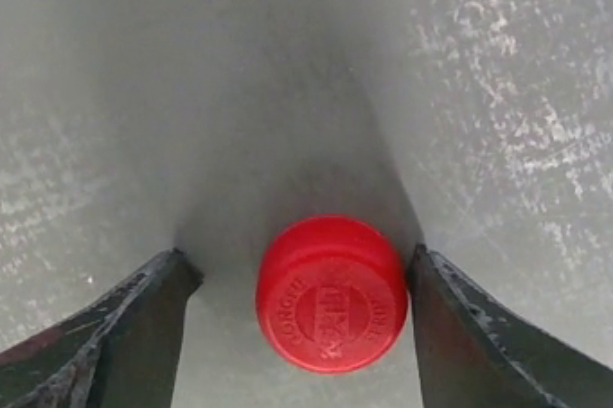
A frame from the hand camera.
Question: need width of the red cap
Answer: 3.0 cm

